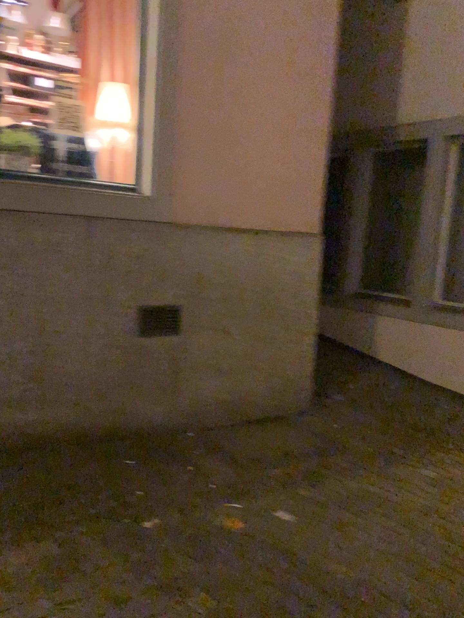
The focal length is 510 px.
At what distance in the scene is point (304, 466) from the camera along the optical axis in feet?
10.4

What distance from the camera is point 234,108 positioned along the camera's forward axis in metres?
3.37

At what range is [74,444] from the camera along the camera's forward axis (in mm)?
3021

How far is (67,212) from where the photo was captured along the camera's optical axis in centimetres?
291

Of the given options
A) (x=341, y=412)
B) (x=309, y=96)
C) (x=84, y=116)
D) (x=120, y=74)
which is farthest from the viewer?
(x=341, y=412)

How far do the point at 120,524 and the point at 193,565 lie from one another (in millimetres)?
413

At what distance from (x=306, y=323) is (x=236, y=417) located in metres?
0.88

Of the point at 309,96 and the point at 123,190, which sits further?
the point at 309,96

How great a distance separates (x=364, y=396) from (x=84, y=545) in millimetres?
3000

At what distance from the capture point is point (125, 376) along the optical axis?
3.19 meters

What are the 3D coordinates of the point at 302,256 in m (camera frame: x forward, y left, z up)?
(3.79, -0.52, 0.34)

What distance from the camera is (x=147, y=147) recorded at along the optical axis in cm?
329

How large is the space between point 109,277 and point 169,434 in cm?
110

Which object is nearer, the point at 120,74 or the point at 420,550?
the point at 420,550

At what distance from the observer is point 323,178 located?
12.5 ft

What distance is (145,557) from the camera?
2.08 m

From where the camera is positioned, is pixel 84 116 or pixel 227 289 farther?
pixel 227 289

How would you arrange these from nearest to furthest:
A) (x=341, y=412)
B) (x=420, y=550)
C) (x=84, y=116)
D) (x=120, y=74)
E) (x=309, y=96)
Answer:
(x=420, y=550) < (x=84, y=116) < (x=120, y=74) < (x=309, y=96) < (x=341, y=412)

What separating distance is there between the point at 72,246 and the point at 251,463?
167 centimetres

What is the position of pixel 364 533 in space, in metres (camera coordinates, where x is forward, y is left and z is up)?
(2.46, -0.64, -1.11)

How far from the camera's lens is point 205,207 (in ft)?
11.0

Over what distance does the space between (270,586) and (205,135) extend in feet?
8.38

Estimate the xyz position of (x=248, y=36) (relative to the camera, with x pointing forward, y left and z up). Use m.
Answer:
(3.34, -0.12, 1.73)
